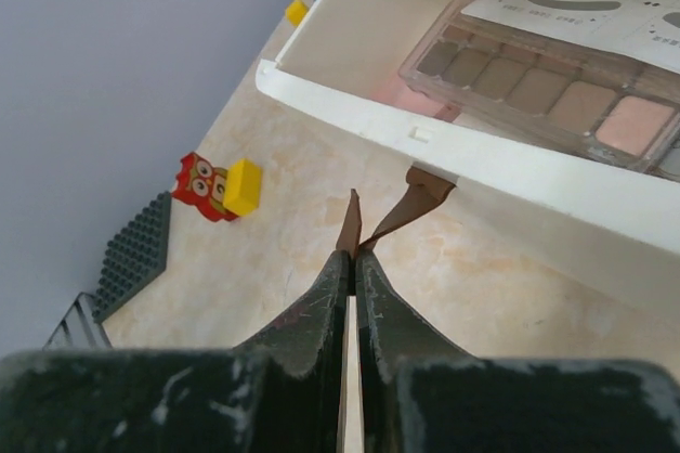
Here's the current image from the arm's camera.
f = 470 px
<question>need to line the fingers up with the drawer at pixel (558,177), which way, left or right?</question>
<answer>right</answer>
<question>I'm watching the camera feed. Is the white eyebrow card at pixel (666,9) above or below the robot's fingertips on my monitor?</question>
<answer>above</answer>
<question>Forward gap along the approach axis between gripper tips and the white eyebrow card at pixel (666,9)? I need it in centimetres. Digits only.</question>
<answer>6.5</answer>
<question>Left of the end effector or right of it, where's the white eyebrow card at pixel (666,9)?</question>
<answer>right</answer>
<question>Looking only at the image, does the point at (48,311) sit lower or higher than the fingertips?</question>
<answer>lower</answer>
